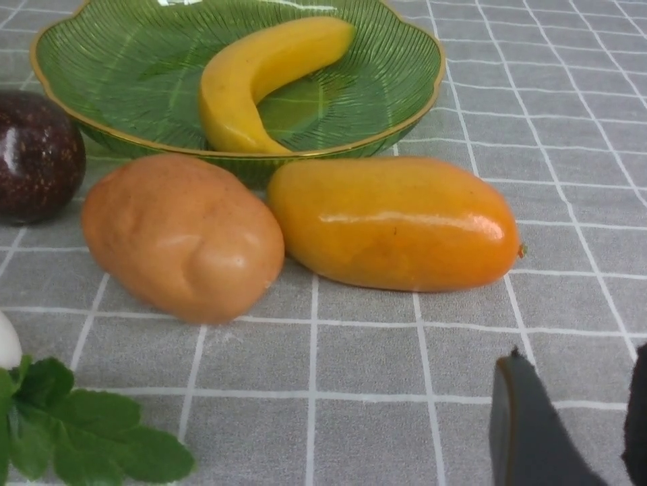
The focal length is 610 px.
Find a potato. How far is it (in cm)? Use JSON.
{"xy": [184, 236], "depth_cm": 23.6}
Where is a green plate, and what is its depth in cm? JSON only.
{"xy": [103, 54], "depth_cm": 41.3}
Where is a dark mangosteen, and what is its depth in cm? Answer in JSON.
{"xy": [12, 155], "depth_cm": 27.9}
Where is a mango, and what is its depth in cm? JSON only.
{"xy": [392, 223], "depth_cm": 26.5}
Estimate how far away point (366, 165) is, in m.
0.287
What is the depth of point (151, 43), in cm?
44.0
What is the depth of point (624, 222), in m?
0.346
